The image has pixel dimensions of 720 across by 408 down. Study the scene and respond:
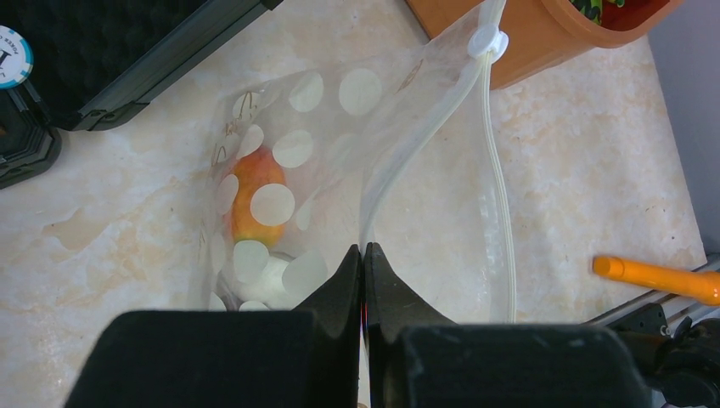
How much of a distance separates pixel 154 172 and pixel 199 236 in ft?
0.214

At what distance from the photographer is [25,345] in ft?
0.877

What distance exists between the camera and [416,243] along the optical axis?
39.1 cm

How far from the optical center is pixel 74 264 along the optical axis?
0.283 metres

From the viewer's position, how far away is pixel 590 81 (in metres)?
0.516

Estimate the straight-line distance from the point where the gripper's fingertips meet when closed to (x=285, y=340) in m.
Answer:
0.118

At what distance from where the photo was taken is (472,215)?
0.420 meters

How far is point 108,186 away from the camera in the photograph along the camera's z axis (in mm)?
296

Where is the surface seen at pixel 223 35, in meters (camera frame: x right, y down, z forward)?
(-0.090, -0.107, 0.230)

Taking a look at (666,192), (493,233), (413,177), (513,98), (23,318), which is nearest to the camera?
(23,318)

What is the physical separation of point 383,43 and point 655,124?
0.455m

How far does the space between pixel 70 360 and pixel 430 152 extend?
14.54 inches

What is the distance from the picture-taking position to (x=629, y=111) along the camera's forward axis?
0.538 meters

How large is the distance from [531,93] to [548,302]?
266mm

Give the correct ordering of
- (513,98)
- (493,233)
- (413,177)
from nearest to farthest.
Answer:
1. (413,177)
2. (493,233)
3. (513,98)

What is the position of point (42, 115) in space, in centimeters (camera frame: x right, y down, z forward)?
(-22.1, -6.1, 24.8)

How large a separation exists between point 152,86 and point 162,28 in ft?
0.130

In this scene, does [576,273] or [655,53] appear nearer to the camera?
[576,273]

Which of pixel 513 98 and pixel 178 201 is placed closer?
pixel 178 201

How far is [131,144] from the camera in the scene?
1.003ft

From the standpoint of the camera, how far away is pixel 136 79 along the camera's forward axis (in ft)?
0.746

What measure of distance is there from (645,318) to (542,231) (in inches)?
7.91

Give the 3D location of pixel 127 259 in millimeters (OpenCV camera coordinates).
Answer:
(-194, 45, 296)

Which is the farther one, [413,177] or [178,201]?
[413,177]

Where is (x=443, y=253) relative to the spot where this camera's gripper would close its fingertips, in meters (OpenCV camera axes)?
(0.085, 0.035, 0.252)

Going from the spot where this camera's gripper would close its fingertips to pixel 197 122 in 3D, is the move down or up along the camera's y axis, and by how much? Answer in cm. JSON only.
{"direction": "up", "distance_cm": 9.2}

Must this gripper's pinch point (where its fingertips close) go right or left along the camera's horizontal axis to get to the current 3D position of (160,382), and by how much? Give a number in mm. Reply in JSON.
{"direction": "left", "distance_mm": 17}
